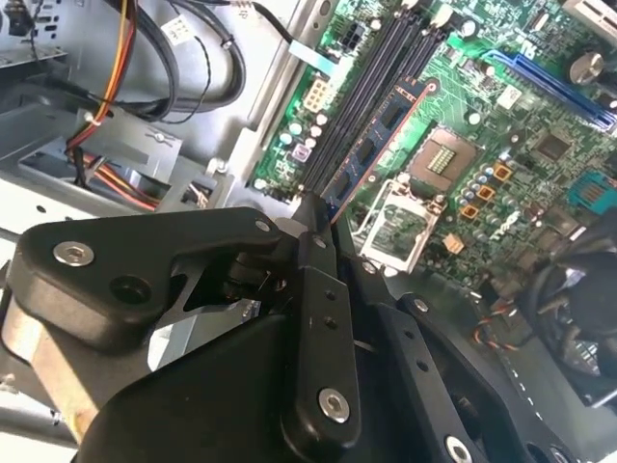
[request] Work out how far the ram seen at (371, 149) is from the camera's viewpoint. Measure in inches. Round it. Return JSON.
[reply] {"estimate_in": 5}
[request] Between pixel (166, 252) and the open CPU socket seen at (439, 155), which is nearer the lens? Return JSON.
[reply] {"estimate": "pixel (166, 252)"}
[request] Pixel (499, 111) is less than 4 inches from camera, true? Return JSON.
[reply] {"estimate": false}
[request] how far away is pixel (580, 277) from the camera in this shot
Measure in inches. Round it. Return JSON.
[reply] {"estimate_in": 10}
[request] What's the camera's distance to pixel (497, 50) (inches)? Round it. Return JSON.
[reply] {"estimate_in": 10}
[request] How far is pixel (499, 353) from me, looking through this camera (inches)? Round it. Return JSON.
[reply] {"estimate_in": 11}
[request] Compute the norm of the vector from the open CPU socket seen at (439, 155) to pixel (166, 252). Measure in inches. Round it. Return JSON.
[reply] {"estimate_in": 10}
